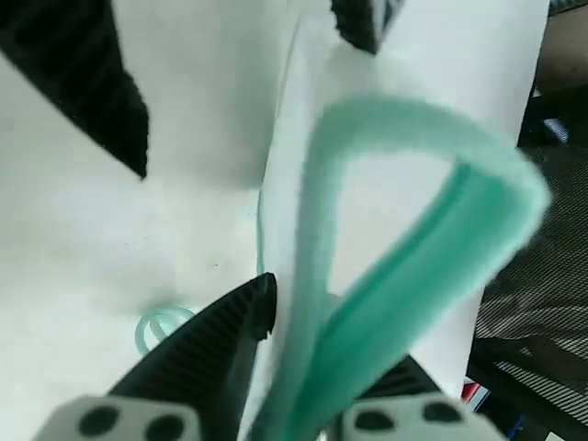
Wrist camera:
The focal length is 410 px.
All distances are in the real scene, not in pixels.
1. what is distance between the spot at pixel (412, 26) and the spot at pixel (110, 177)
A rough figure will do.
244 mm
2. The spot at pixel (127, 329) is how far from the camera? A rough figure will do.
236 mm
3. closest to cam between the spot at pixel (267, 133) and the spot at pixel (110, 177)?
The spot at pixel (110, 177)
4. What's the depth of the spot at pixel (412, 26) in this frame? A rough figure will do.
318 mm
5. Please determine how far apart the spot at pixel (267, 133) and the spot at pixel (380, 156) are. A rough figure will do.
104 mm
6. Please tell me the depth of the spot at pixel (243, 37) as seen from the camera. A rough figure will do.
243 mm
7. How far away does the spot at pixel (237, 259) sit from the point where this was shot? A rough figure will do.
270 mm
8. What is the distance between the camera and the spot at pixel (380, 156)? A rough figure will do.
327 mm
